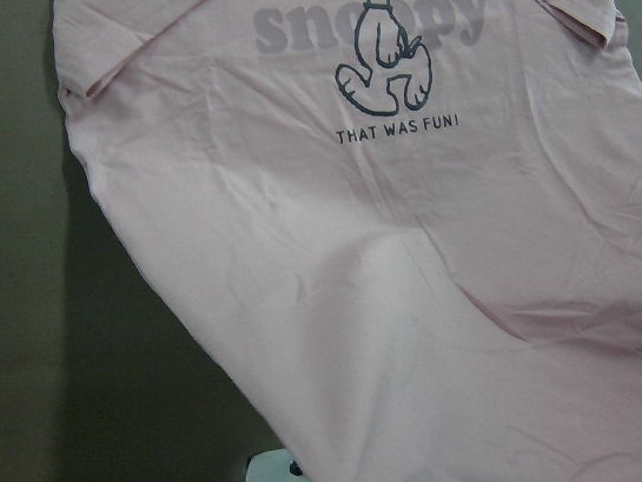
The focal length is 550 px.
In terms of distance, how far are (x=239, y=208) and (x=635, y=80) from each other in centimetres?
35.8

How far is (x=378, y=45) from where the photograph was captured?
41.4 cm

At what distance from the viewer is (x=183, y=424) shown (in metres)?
0.367

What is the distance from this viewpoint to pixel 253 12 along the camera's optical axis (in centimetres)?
39.5

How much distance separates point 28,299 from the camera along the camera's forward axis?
0.354 meters

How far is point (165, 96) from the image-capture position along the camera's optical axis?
370 mm

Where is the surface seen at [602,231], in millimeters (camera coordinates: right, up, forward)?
(222, 7, 441)

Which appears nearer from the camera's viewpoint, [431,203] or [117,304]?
[117,304]

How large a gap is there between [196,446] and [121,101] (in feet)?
0.776

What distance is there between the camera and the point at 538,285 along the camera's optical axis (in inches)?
16.30

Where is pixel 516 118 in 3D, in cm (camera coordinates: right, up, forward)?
(15.6, 9.8, 44.5)

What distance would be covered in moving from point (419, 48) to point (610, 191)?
0.631 ft

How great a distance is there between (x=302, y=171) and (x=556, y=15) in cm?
25.4

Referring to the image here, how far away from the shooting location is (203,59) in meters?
0.379

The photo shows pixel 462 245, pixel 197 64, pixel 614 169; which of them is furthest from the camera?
pixel 614 169

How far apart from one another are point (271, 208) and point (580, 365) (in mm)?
255

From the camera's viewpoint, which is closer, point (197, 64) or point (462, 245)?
point (197, 64)

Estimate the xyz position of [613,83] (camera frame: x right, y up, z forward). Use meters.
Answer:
(0.245, 0.132, 0.469)

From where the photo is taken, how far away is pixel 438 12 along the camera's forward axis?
43.2 cm

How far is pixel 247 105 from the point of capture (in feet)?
1.258

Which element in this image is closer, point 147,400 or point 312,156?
point 147,400

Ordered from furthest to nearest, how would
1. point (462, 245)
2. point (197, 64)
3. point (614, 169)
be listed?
1. point (614, 169)
2. point (462, 245)
3. point (197, 64)

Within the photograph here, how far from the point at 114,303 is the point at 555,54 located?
0.395 metres
